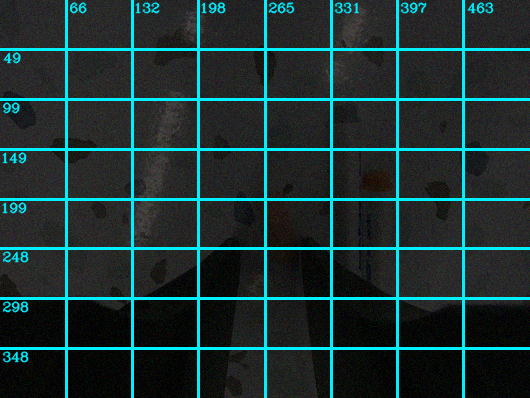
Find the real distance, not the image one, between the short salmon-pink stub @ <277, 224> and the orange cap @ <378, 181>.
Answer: 0.05 m
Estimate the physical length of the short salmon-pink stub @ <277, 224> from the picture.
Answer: 0.04 m
